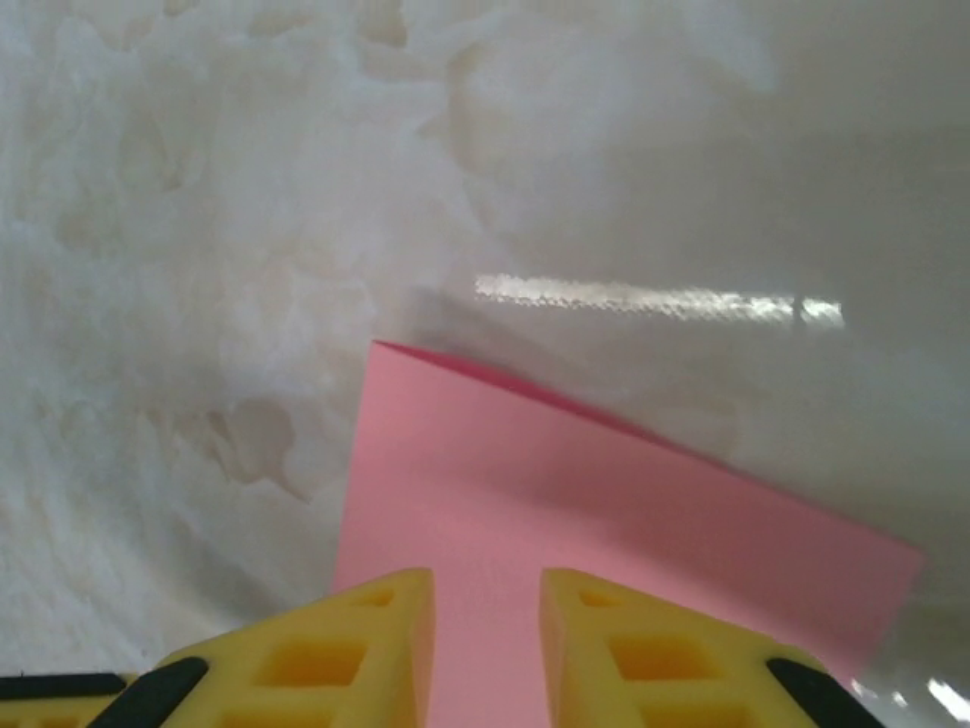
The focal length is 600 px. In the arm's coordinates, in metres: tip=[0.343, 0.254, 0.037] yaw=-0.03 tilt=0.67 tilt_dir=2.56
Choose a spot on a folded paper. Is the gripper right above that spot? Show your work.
Folded paper: at (607, 514)
Going straight down, the gripper lands at: (557, 545)
Offset right in the picture ≈ 0.010 m
Offset up in the picture ≈ 0.008 m
Picture right, in the arm's axes = (cos(yaw), sin(yaw)) = (cos(-0.03), sin(-0.03)) = (1.000, -0.030)
Picture up, in the arm's axes = (-sin(yaw), cos(yaw)) = (0.030, 1.000)
Move = offset right × picture right + offset up × picture up = 0.010 × (1.000, -0.030) + 0.008 × (0.030, 1.000) = (0.010, 0.008) m
New position = tip + move = (0.343, 0.254) + (0.010, 0.008) = (0.353, 0.262) m
Distance to move = √(0.010² + 0.008²) = 0.013 m
Lined up (within 0.02 m)? 0.013 < 0.02, so yes
